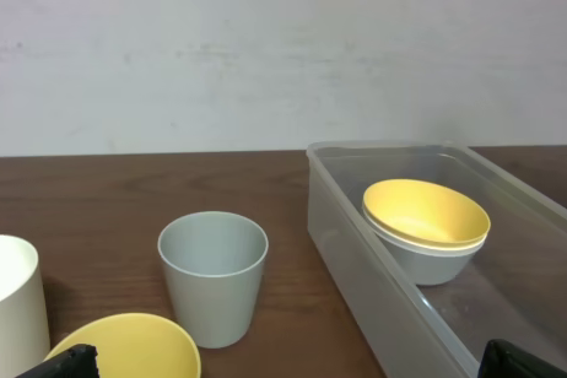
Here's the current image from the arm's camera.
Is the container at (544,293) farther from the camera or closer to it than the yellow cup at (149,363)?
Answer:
Farther
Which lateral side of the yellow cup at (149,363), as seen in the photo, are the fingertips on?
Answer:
Right
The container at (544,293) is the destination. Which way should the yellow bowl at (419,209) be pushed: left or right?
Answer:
Right
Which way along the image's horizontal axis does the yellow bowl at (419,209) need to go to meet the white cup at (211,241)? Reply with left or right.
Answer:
Left
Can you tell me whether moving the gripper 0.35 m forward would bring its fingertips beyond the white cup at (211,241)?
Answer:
Yes
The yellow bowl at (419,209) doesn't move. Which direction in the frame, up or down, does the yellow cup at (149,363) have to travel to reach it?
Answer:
Up
